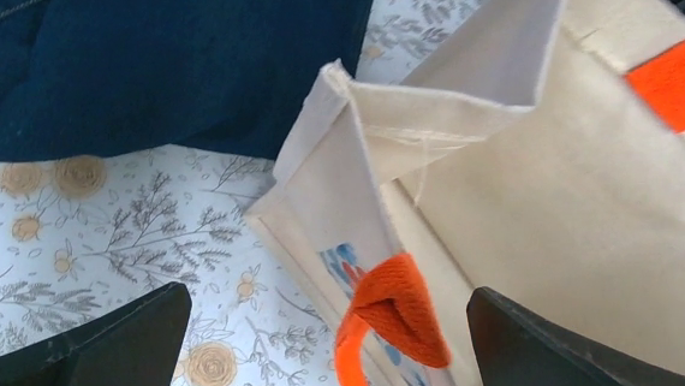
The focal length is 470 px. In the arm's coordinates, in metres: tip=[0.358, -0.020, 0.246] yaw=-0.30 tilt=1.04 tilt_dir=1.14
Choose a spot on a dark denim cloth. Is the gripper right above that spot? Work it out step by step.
Dark denim cloth: pixel (188, 40)
Where the gripper would land: (268, 303)
Error right in the picture ≈ -0.062 m
Error up in the picture ≈ 0.167 m
Picture right, in the arm's axes = (cos(yaw), sin(yaw)) = (cos(-0.30), sin(-0.30)) = (0.955, -0.296)
Picture up, in the arm's axes = (-sin(yaw), cos(yaw)) = (0.296, 0.955)
Move = error right · picture right + error up · picture up = -0.062 · (0.955, -0.296) + 0.167 · (0.296, 0.955) = (-0.010, 0.178) m
Target = tip + move = (0.358, -0.020) + (-0.010, 0.178) = (0.348, 0.158) m
Length of the move = √((-0.010)² + 0.178²) = 0.178 m
Lined up (within 0.02 m)? 0.178 ≥ 0.02, so no
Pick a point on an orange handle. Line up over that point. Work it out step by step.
Orange handle: pixel (398, 309)
Where the gripper would land: (268, 303)
Error right in the picture ≈ 0.021 m
Error up in the picture ≈ -0.004 m
Picture right, in the arm's axes = (cos(yaw), sin(yaw)) = (cos(-0.30), sin(-0.30)) = (0.955, -0.296)
Picture up, in the arm's axes = (-sin(yaw), cos(yaw)) = (0.296, 0.955)
Move = error right · picture right + error up · picture up = 0.021 · (0.955, -0.296) + (-0.004) · (0.296, 0.955) = (0.019, -0.010) m
Target = tip + move = (0.358, -0.020) + (0.019, -0.010) = (0.377, -0.030) m
Length of the move = √(0.019² + (-0.010)²) = 0.021 m
Lined up already (within 0.02 m)? 0.021 ≥ 0.02, so no
